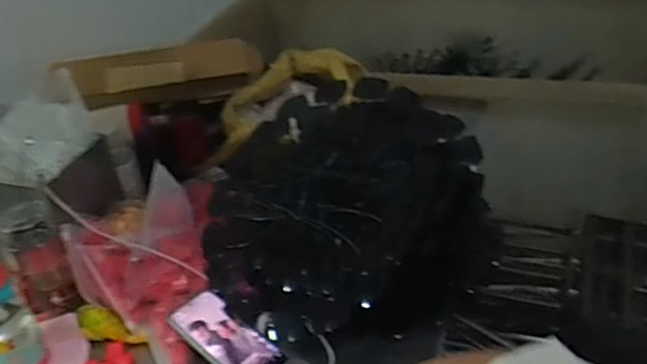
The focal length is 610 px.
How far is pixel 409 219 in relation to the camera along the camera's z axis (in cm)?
81.8

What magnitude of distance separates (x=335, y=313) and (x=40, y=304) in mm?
429

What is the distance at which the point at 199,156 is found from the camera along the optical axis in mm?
1221

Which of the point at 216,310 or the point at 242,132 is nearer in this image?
the point at 216,310

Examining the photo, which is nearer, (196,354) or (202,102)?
(196,354)

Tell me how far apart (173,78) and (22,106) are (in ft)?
0.940

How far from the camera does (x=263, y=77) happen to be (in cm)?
117.6

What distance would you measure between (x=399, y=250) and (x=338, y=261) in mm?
86

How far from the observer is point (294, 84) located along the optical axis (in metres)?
1.211

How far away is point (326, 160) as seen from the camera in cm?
88.4

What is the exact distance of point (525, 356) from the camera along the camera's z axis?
36.8 centimetres

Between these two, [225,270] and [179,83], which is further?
[179,83]

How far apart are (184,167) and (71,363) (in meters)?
0.473

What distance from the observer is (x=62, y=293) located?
33.78 inches

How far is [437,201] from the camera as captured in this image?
80.7cm

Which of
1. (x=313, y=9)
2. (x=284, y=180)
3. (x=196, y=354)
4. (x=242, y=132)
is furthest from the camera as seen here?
(x=313, y=9)

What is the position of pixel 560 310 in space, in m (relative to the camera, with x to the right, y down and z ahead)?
(0.475, 0.258, 1.223)

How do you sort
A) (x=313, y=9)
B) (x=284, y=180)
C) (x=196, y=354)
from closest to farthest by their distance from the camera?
(x=196, y=354)
(x=284, y=180)
(x=313, y=9)

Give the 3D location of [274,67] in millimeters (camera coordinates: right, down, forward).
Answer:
(-97, -225, 1200)

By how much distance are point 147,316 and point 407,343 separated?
0.372 m

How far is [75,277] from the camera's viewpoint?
859mm

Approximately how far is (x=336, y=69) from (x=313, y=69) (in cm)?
5.3

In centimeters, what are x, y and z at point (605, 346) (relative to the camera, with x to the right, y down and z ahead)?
(58.0, 33.9, 125.7)
